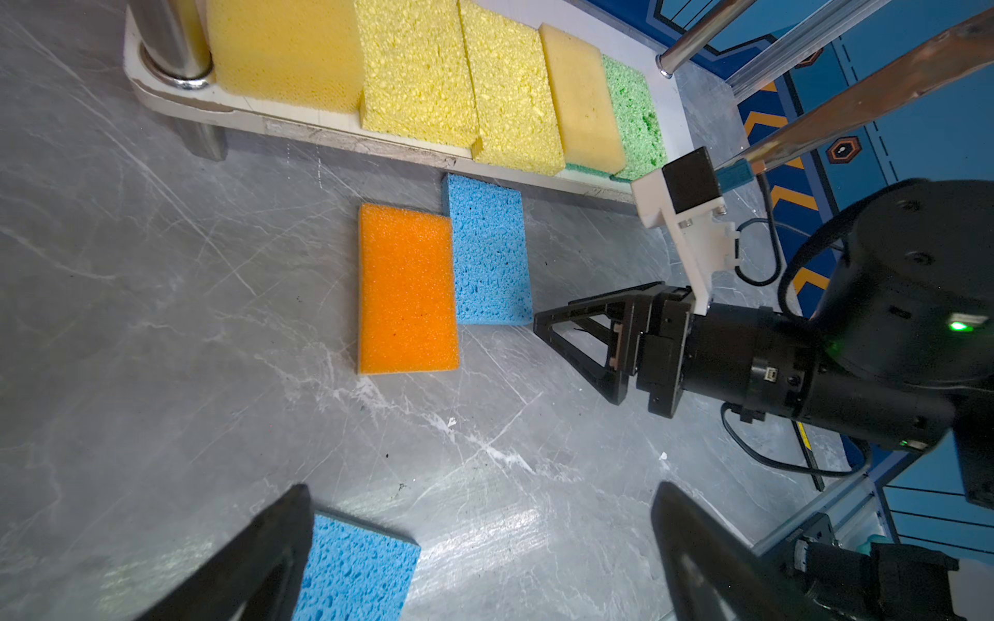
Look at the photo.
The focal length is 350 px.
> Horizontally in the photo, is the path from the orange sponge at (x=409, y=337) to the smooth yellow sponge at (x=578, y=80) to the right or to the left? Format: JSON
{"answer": "right"}
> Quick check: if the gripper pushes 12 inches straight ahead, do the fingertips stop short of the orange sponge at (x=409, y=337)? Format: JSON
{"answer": false}
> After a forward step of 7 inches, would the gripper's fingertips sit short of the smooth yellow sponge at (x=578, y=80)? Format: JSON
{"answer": true}
